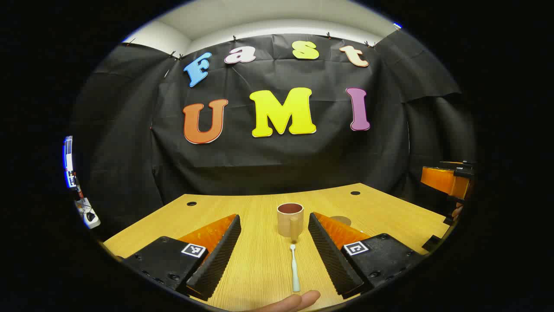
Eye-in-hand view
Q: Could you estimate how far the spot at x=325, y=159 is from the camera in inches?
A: 27.9
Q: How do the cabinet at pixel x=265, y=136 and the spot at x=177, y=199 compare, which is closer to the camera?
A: Not in the image.
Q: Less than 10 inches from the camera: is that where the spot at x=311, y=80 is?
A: No.
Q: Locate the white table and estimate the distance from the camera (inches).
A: Not in frame.
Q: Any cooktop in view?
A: No.
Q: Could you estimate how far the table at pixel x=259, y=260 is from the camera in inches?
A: 9.2
